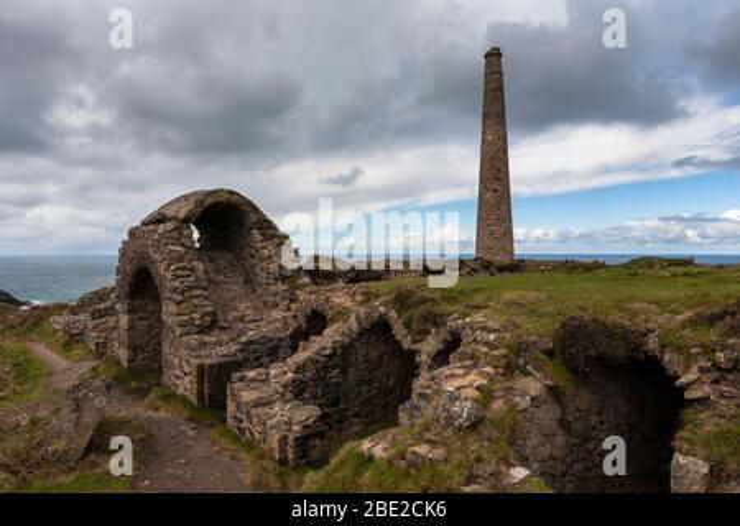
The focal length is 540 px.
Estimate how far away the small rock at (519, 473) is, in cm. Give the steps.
Opposite edges: (508, 473), (531, 473)
Real size ≈ 32.1 cm
Apparent size = 531 - 508 = 23 px
Depth = focal length · real size / apparent size = 540 · 32.1 / 23 = 753.7 cm
